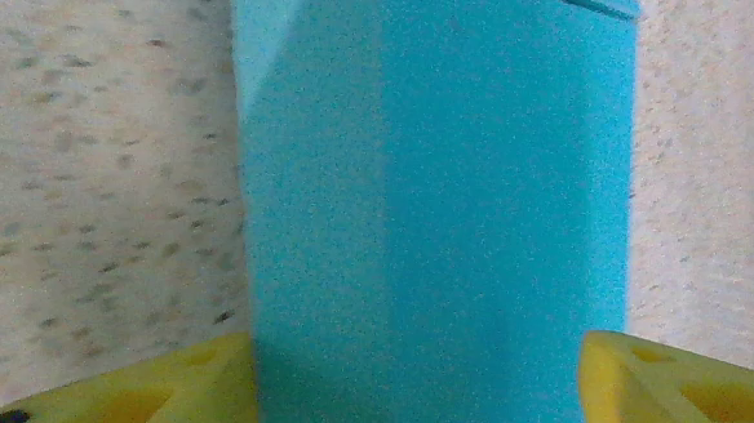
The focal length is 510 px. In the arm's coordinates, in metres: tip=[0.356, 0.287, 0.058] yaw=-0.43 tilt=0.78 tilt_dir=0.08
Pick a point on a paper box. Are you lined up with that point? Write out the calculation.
Paper box: pixel (439, 217)
Where the gripper would land if lowered vertically: (422, 357)
Offset right in the image: about 0.000 m
Offset up in the image: about 0.027 m
Image right, in the arm's axes = (cos(yaw), sin(yaw)) = (cos(-0.43), sin(-0.43)) = (0.909, -0.417)
Image up, in the arm's axes = (-sin(yaw), cos(yaw)) = (0.417, 0.909)
Move = offset right * image right + offset up * image up = 0.000 * (0.909, -0.417) + 0.027 * (0.417, 0.909) = (0.011, 0.025) m
Goal = tip + move = (0.356, 0.287) + (0.011, 0.025) = (0.367, 0.312) m
Distance to move = sqrt(0.011^2 + 0.025^2) = 0.027 m
Lined up (within 0.02 m)? 0.027 >= 0.02, so no
